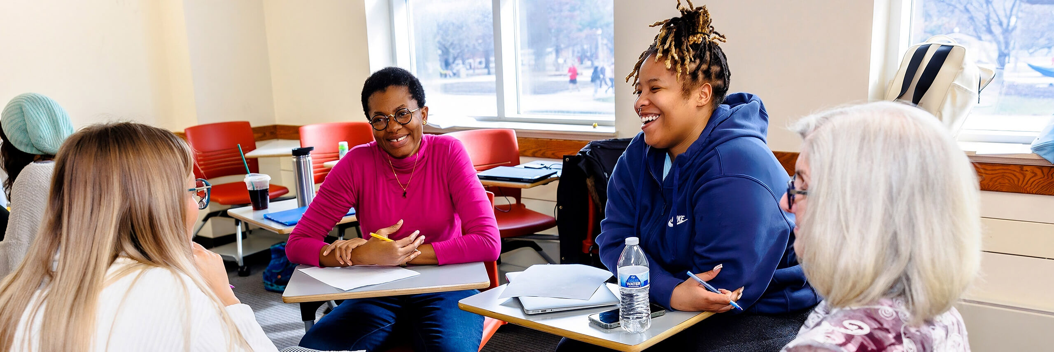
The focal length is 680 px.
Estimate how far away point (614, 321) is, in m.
1.50
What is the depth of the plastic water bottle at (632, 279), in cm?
147.0
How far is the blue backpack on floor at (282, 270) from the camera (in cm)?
400.8
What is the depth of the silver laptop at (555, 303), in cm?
157.8
